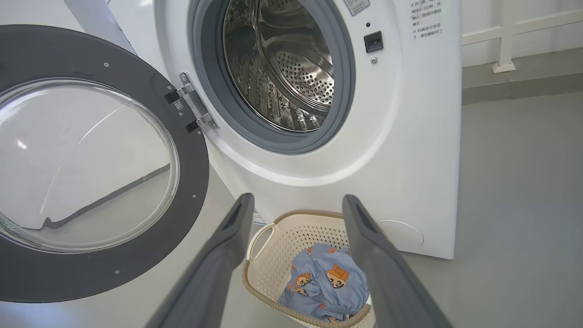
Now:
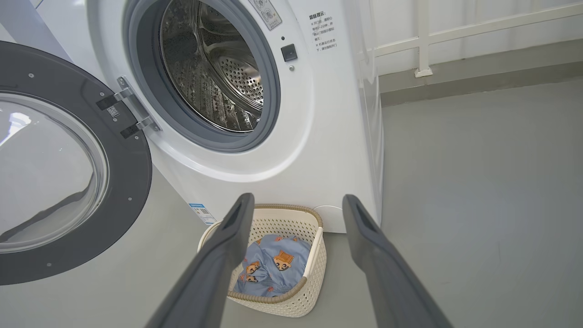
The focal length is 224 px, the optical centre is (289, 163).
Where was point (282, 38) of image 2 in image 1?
[367, 24]
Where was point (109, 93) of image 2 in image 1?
[174, 88]
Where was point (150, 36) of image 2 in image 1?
[213, 30]
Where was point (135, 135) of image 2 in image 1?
[198, 131]
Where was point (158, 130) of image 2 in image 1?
[216, 127]
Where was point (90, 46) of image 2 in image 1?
[156, 41]
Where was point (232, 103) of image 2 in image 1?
[286, 100]
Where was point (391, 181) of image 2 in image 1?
[465, 195]
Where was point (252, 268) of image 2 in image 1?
[303, 280]
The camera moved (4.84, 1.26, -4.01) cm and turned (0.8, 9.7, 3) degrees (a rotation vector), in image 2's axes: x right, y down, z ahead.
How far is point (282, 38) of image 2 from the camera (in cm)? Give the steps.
Same point in image 1: (367, 24)
Lens distortion: small
With the camera's turn undone = (367, 24) rotated by (-0.8, -9.7, -3) degrees = (319, 31)
Disparity in x = 319 - 282 = 37 px
Pixels from centre = 319 - 289 = 30 px
Depth = (focal length * move right - pixels from centre * move ahead) / disparity = (224 * 4.84 - 30 * (-4.01)) / 37 = (1084.16 - (-120.3)) / 37 = 1204.46 / 37 = 32.6 cm
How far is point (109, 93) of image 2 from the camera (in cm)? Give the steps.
Same point in image 1: (174, 88)
Lens distortion: small
With the camera's turn undone = (174, 88) rotated by (-0.8, -9.7, -3) degrees = (117, 91)
Disparity in x = 117 - 109 = 8 px, too small to triangulate
Depth by eye: about 44.8 cm
